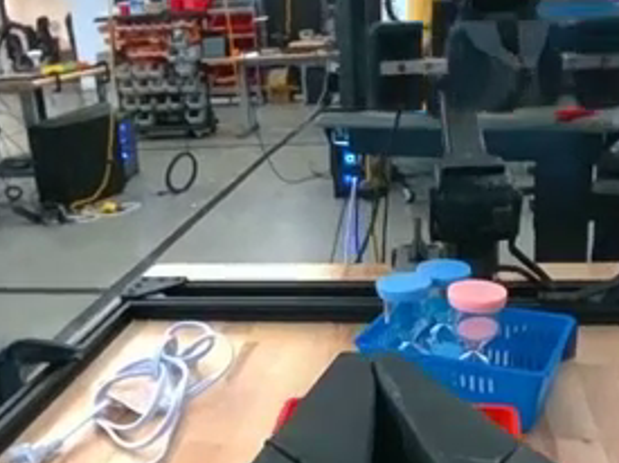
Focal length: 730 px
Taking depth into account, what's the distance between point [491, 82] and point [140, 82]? 204.4 inches
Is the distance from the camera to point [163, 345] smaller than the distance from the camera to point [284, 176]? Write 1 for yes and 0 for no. 1
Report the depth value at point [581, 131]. 37.7 inches
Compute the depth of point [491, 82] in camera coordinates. 18.8 inches
